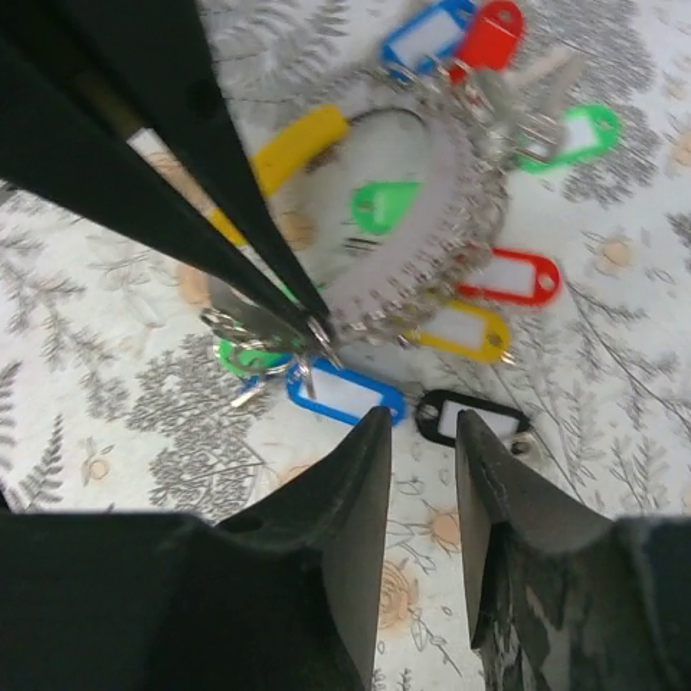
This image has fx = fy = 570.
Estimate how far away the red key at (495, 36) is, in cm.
24.1
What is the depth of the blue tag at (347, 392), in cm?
22.8
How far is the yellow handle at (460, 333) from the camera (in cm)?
23.5
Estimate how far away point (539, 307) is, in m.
0.233
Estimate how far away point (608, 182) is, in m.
0.238
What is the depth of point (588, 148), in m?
0.238
